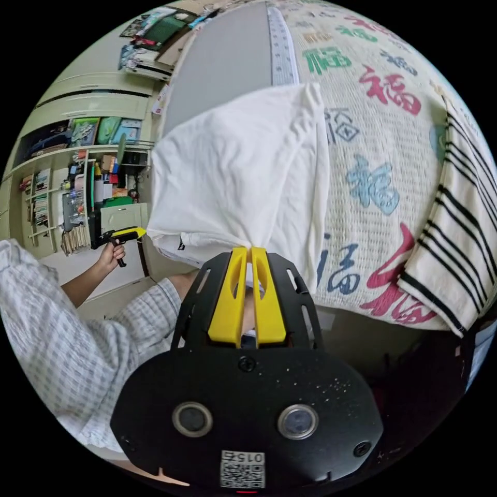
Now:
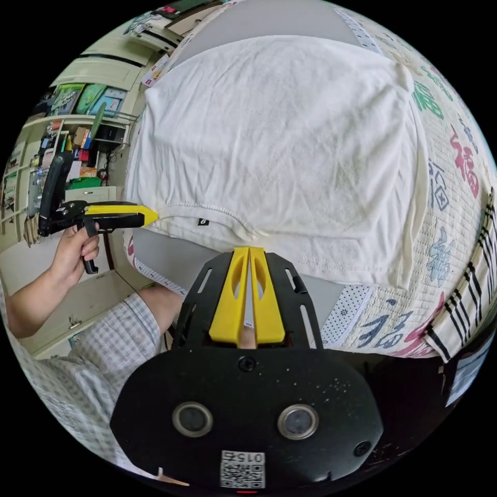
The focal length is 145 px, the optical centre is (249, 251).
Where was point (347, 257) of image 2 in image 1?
[261, 201]
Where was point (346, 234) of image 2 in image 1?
[256, 186]
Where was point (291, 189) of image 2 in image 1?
[225, 173]
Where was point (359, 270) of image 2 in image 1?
[273, 208]
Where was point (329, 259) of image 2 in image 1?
[250, 205]
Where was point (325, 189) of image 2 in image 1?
[240, 166]
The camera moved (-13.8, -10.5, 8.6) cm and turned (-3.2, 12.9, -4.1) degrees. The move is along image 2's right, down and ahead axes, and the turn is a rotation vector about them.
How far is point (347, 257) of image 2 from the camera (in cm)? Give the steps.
Same point in image 1: (261, 201)
Lens distortion: too large to triangulate
Depth ~ 14.4 cm
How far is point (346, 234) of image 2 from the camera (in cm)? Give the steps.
Same point in image 1: (256, 186)
Lens distortion: too large to triangulate
Depth ~ 13.9 cm
